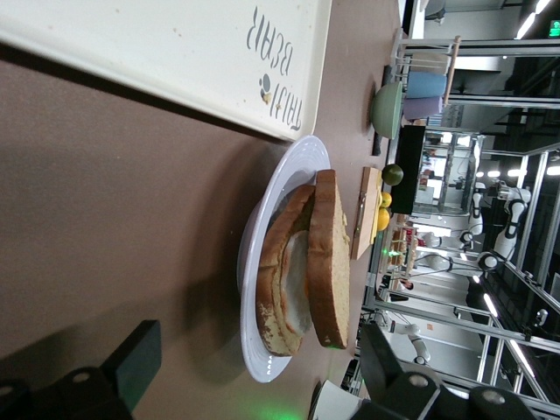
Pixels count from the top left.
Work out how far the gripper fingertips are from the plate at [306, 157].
about 0.176 m
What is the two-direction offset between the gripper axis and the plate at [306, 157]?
right by 0.031 m / up by 0.099 m
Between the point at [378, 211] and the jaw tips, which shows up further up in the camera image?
the point at [378, 211]
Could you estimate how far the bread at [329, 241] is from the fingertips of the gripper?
about 0.112 m
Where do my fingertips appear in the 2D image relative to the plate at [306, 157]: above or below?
below
